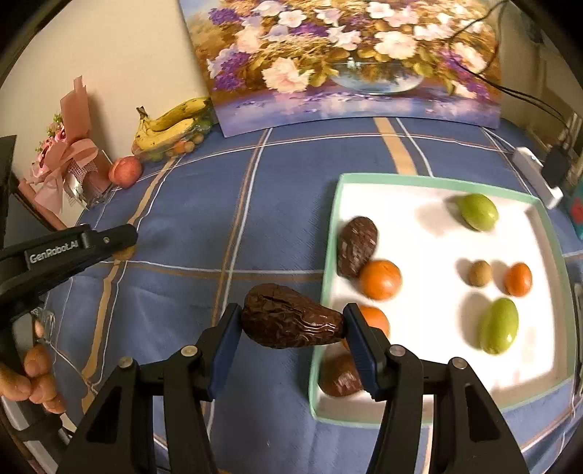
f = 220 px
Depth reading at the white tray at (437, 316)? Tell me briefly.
15.7 cm or so.
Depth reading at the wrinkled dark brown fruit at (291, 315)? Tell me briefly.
10.1 cm or so.
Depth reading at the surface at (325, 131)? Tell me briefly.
32.6 cm or so.
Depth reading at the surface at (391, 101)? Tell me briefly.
30.0 cm or so.
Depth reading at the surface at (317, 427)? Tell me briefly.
13.7 cm or so.
